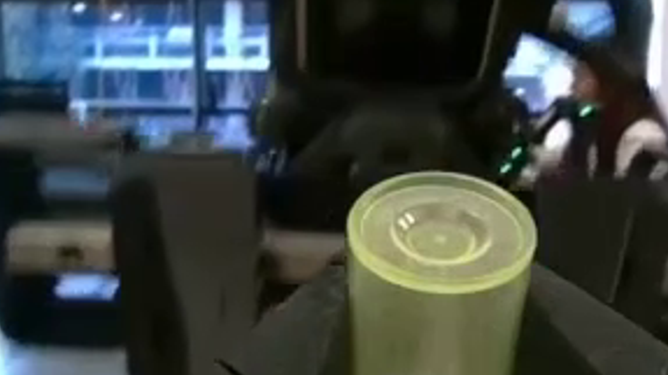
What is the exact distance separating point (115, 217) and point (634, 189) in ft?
0.35

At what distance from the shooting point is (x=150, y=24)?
474.2 centimetres

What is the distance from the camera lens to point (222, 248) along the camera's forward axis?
6.08 inches

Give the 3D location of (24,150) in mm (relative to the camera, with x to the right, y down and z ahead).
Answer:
(-65, -8, 161)

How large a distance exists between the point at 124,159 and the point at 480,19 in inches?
3.32

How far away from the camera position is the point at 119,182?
0.15 metres

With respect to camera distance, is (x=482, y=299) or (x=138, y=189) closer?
(x=482, y=299)

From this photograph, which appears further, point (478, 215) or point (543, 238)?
point (543, 238)

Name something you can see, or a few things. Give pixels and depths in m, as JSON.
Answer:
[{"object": "green bottle", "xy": [436, 373], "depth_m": 0.095}]

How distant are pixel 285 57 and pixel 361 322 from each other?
0.09 metres

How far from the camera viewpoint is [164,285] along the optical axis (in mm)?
156

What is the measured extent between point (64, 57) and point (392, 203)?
5.04m

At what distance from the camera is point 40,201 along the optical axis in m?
0.17

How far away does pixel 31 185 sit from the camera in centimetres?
16.4

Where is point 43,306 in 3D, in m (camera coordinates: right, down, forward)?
(-0.068, 0.028, 0.178)

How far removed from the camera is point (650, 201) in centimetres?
15.5

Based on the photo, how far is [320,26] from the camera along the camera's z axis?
170mm

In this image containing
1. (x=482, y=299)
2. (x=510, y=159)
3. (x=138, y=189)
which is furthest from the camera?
(x=510, y=159)
